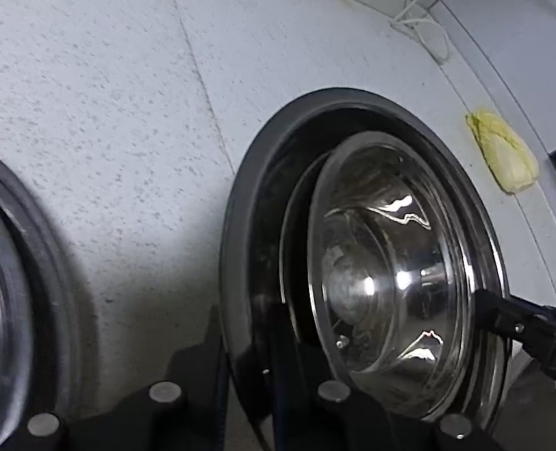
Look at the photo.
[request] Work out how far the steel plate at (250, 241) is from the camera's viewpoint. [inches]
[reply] 4.6 inches
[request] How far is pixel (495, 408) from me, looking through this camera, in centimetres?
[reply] 17.1 centimetres
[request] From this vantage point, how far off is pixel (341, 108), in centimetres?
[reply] 16.0 centimetres
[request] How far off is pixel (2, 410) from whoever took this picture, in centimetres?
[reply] 12.7 centimetres
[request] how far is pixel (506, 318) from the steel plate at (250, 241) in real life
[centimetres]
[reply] 14.8 centimetres
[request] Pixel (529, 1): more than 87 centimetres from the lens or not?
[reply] No
